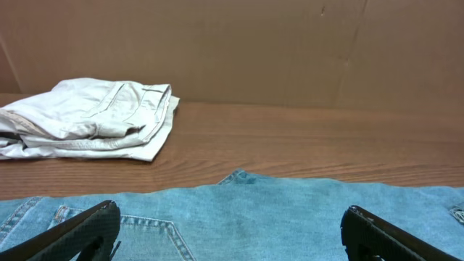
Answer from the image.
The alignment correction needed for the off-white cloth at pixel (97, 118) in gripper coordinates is 241mm left and 91mm down.
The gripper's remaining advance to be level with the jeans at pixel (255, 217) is 153mm.
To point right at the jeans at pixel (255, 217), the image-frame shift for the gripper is down.
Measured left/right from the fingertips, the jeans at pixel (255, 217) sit 30mm right.
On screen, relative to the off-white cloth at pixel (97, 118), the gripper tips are lower.
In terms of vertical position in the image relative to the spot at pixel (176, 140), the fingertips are further down.
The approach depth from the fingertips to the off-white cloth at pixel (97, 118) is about 313mm.
